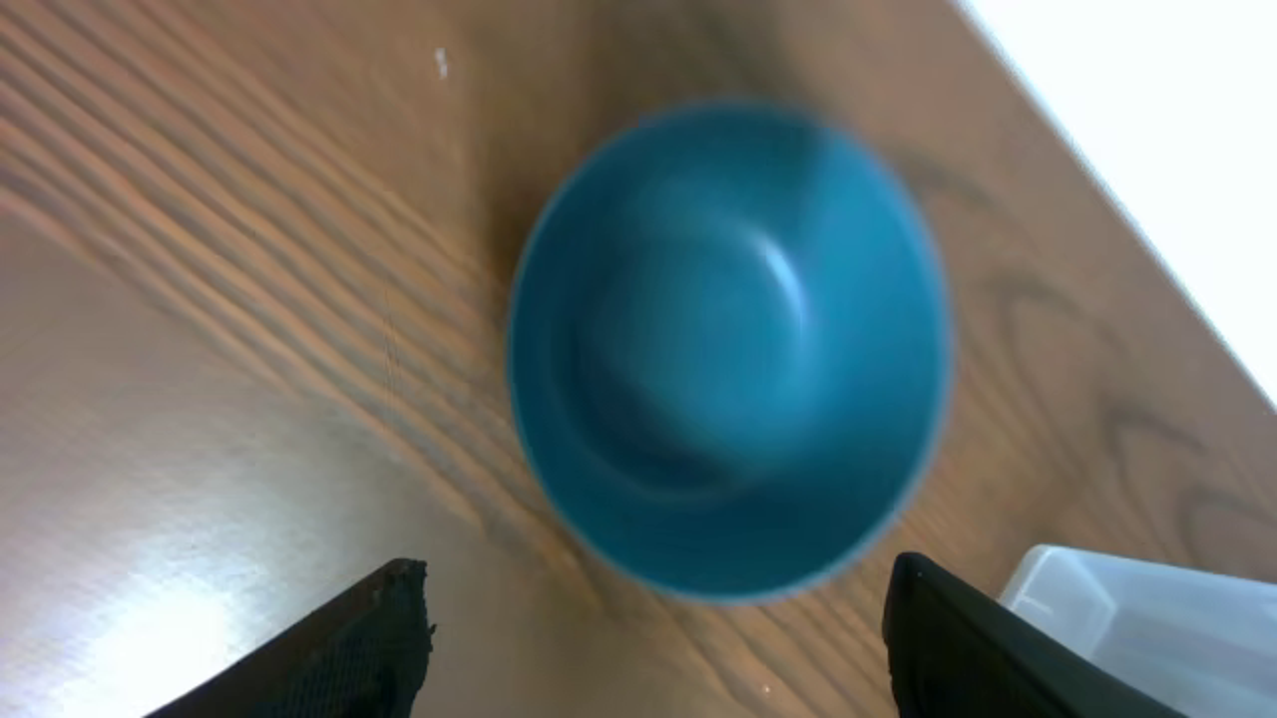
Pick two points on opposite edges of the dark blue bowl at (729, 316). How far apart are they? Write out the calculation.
Real span ≈ 16.9 cm
Opposite edges: (730, 104), (730, 601)
Span in the image = 601 - 104 = 497 px
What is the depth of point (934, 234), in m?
0.33
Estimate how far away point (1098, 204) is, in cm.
37.8
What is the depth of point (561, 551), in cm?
26.1
